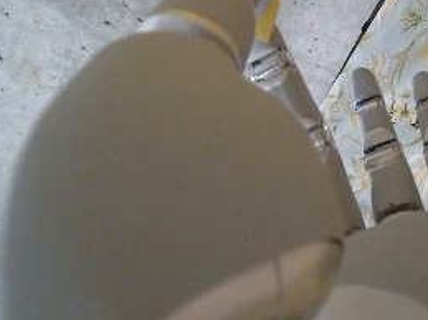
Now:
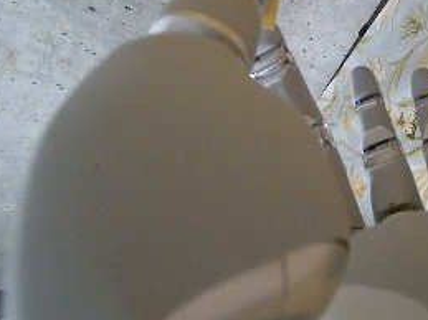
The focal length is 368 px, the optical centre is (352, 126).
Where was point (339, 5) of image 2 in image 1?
[341, 4]
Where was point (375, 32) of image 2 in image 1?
[377, 27]
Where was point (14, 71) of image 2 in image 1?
[38, 86]
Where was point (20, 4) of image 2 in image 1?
[41, 22]
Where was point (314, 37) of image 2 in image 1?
[319, 37]
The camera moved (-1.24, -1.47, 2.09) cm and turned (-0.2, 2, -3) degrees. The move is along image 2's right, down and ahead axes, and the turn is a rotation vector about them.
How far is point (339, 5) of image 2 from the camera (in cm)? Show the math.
In image 1: (341, 4)
Lens distortion: small, but non-square pixels can throw off triangulation
Depth ≈ 85.5 cm
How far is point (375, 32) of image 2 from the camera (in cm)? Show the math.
In image 1: (377, 27)
Lens distortion: small, but non-square pixels can throw off triangulation
Depth ≈ 74.6 cm
